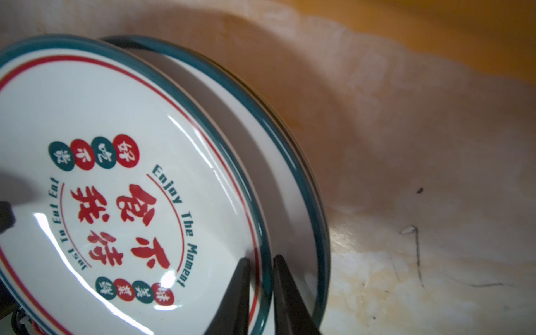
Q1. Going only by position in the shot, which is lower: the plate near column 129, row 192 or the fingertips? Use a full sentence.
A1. In the shot, the fingertips appear lower than the plate near column 129, row 192.

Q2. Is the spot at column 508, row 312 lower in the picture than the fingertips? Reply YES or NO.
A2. YES.

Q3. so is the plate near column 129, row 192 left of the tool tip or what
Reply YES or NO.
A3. YES

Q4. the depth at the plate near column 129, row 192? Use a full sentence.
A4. The picture puts the plate near column 129, row 192 at a depth of 11.6 centimeters.

